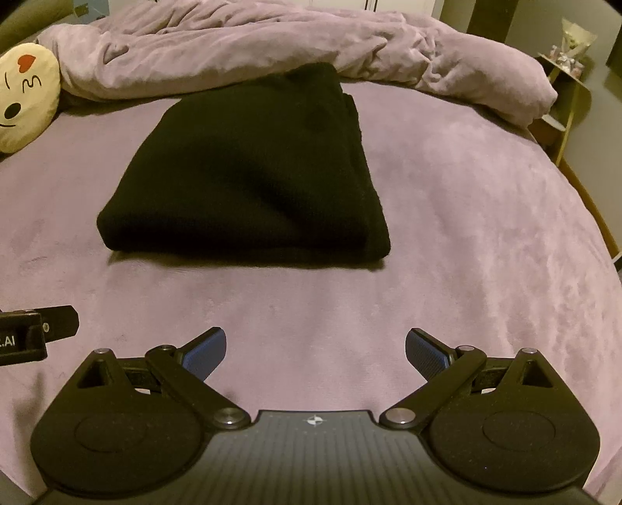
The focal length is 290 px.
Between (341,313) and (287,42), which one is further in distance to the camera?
(287,42)

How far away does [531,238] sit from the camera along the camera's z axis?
1.050 feet

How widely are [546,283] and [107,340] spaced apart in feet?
1.582

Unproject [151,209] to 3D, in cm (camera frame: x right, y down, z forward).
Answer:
(-14.3, -4.9, 22.8)

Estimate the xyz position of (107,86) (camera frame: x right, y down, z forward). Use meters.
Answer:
(-0.432, -0.376, 0.412)

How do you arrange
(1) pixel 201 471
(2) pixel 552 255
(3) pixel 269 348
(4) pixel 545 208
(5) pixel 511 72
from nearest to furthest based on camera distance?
(1) pixel 201 471
(3) pixel 269 348
(2) pixel 552 255
(4) pixel 545 208
(5) pixel 511 72

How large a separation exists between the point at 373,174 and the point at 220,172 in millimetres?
199

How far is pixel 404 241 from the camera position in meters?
0.294

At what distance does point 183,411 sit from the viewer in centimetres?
5.6

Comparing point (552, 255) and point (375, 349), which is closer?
point (375, 349)

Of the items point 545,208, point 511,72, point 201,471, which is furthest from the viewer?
point 511,72

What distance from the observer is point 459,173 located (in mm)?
378

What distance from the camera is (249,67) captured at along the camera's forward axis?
481 millimetres

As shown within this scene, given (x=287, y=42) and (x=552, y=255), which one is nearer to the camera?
(x=552, y=255)

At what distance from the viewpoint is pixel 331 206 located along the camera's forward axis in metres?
0.233

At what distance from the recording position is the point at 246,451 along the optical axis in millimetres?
47

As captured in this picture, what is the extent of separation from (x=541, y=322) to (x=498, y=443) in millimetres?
298

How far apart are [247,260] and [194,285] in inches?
2.14

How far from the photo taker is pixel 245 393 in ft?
0.657

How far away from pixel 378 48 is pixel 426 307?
580 mm

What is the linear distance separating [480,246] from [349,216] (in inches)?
6.83

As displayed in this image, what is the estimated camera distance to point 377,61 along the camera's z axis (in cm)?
51.8

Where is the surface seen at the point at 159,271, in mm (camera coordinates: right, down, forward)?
(-147, 6, 252)
